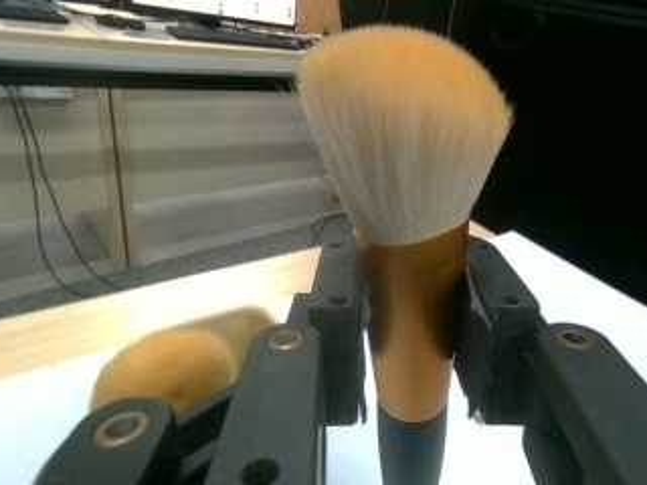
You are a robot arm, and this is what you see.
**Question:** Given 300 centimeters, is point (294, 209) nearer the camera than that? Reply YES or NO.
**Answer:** YES

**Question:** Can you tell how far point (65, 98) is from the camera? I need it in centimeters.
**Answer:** 121.2 centimeters, roughly.

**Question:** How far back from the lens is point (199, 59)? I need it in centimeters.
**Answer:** The depth is 113.1 centimeters.

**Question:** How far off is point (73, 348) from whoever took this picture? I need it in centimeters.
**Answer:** Depth: 39.2 centimeters.

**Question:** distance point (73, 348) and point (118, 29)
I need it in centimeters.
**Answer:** The distance is about 128.1 centimeters.

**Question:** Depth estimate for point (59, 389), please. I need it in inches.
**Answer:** About 13.1 inches from the camera.

